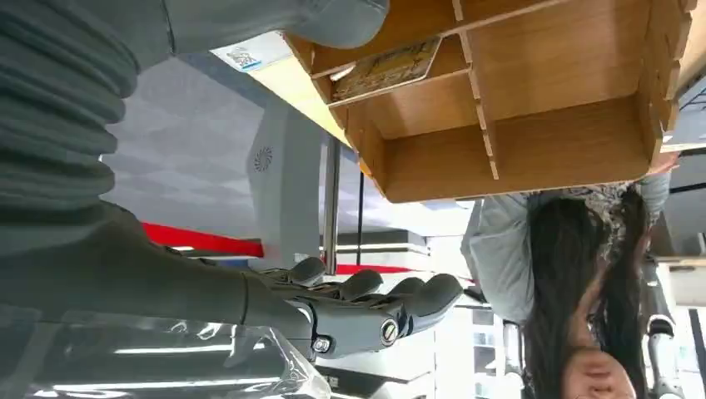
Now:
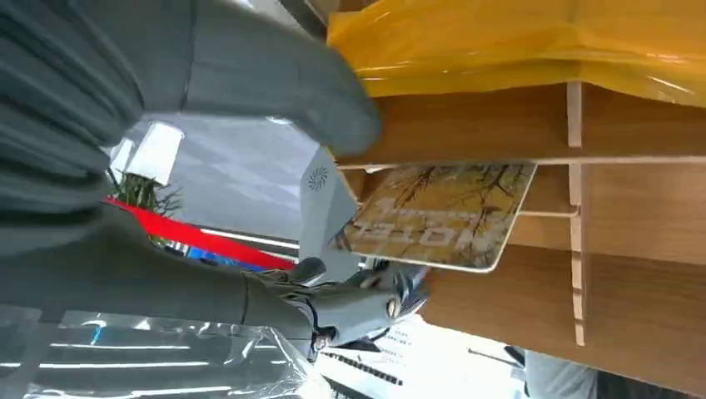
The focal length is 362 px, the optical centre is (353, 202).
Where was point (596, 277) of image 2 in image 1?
[499, 134]
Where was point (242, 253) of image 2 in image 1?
[207, 242]
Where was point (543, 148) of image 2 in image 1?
[442, 27]
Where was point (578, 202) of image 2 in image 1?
[470, 60]
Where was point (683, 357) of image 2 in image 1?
[556, 167]
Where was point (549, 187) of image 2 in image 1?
[453, 57]
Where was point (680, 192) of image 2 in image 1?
[534, 55]
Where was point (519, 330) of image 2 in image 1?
[458, 186]
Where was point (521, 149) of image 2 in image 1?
[431, 30]
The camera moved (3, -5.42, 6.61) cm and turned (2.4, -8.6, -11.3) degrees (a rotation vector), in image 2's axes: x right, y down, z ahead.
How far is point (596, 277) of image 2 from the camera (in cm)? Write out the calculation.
In image 1: (499, 134)
Lens distortion: small
With the camera's turn undone = (499, 134) rotated by (-2.4, 8.6, 11.3) degrees = (576, 182)
Parallax in y = 182 − 277 = -95 px
Pixels from centre = 182 − 202 = -20 px
Depth = (focal length × move down − pixels from centre × move ahead) ÷ parallax = (362 × (-5.42) − (-20) × 6.61) ÷ (-95) = (-1962.04 − (-132.2)) ÷ (-95) = -1829.84 ÷ (-95) = 19.3 cm
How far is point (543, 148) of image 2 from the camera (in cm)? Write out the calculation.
In image 1: (442, 27)
Lens distortion: small
With the camera's turn undone = (442, 27) rotated by (-2.4, 8.6, 11.3) degrees = (533, 63)
Parallax in y = 63 − 148 = -85 px
Pixels from centre = 63 − 202 = -139 px
Depth = (focal length × move down − pixels from centre × move ahead) ÷ parallax = (362 × (-5.42) − (-139) × 6.61) ÷ (-85) = (-1962.04 − (-918.79)) ÷ (-85) = -1043.25 ÷ (-85) = 12.3 cm
